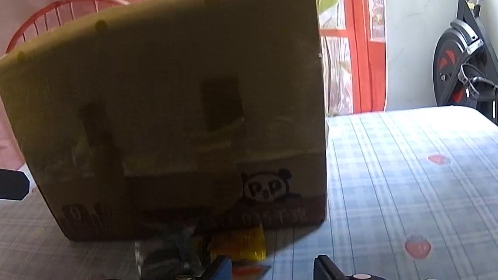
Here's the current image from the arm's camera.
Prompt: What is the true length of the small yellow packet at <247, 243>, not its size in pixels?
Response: Roughly 49 mm.

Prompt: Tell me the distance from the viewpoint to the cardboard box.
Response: The depth is 232 mm.

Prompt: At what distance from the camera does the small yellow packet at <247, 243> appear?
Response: Close to 276 mm.

